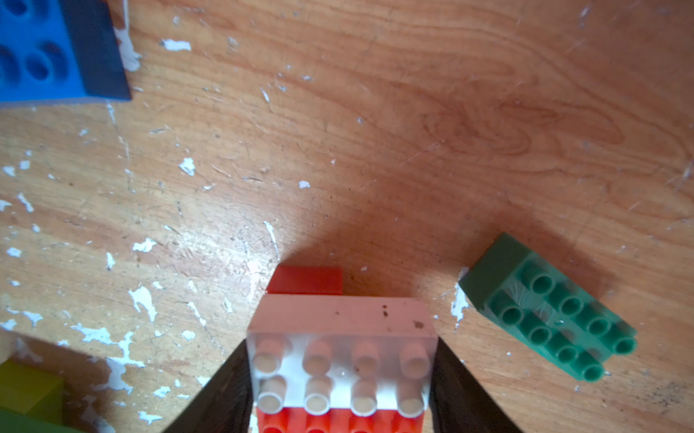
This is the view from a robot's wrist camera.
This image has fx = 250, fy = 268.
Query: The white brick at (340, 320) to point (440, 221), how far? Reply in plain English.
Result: The segment joining the white brick at (340, 320) and point (440, 221) has a length of 6.2 centimeters.
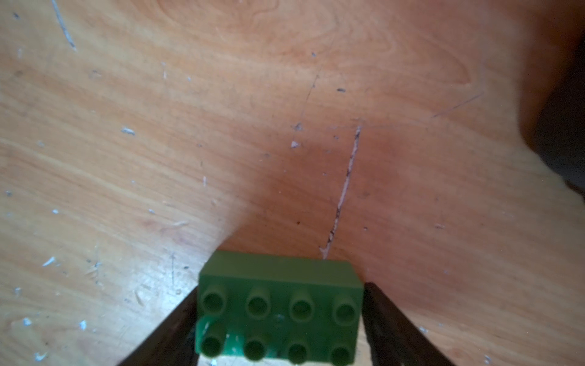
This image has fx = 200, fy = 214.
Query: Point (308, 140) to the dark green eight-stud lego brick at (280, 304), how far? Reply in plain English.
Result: The segment joining point (308, 140) and the dark green eight-stud lego brick at (280, 304) has a length of 6.4 centimeters.
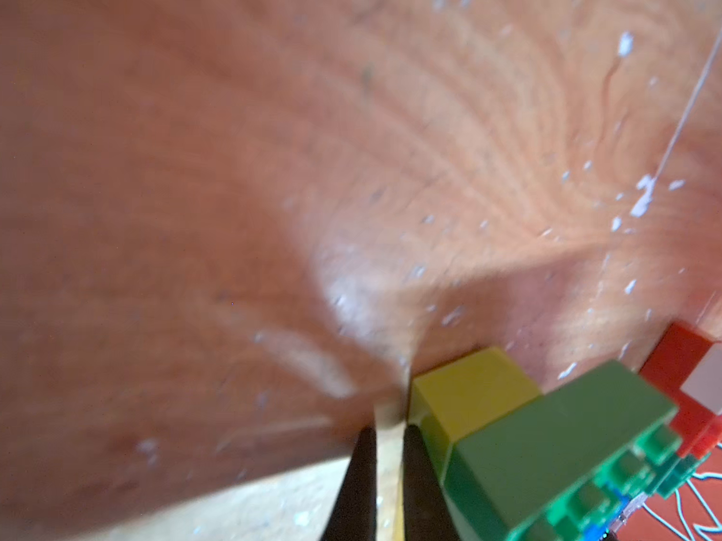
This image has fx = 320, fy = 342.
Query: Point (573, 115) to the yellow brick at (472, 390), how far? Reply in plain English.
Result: The segment joining point (573, 115) and the yellow brick at (472, 390) has a length of 7.2 centimeters.
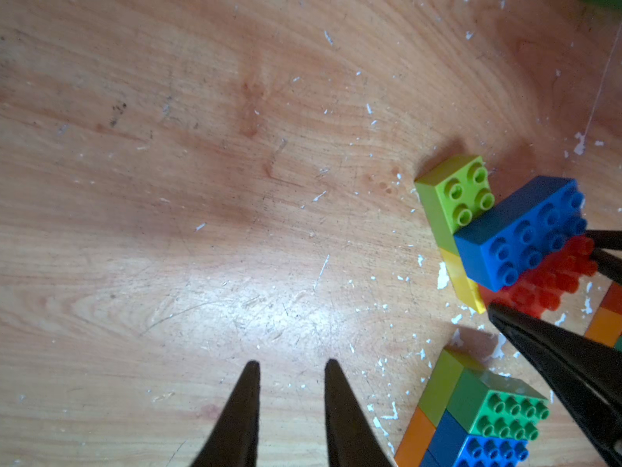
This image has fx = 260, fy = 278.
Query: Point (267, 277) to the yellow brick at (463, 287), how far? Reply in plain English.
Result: The segment joining point (267, 277) and the yellow brick at (463, 287) has a length of 13.4 centimeters.
